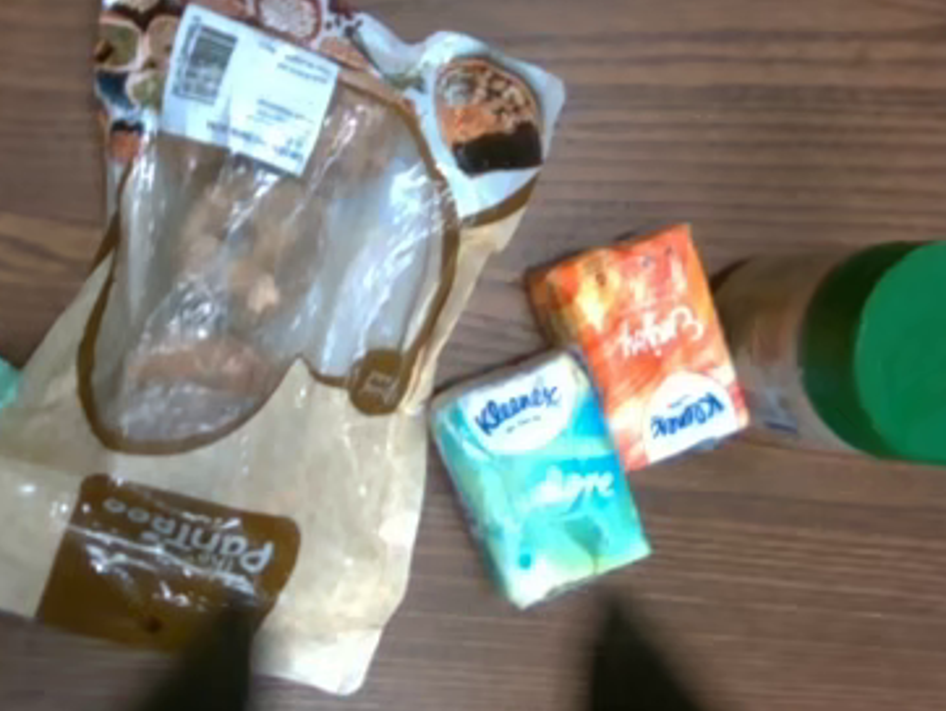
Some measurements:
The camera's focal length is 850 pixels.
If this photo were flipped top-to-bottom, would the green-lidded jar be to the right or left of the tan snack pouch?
right
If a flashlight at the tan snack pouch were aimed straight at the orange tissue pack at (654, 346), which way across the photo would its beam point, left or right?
right
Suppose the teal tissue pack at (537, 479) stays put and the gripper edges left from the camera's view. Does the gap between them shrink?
no
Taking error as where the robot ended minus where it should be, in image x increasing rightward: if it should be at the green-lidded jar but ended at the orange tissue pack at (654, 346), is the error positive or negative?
negative
